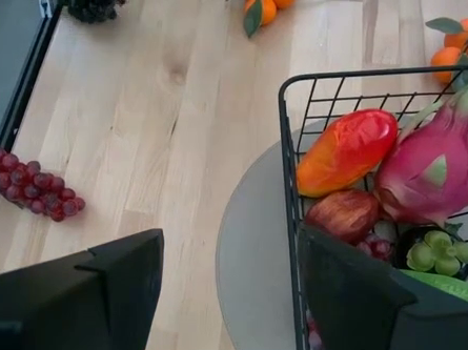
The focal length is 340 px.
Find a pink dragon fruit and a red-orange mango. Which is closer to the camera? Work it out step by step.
Pink dragon fruit: pixel (438, 157), depth ≈ 29.3 cm
Red-orange mango: pixel (348, 147), depth ≈ 32.7 cm
Compare the depths: 29.3 < 32.7
Answer: pink dragon fruit
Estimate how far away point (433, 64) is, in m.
0.423
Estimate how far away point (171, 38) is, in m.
0.525
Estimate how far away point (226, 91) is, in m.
0.477
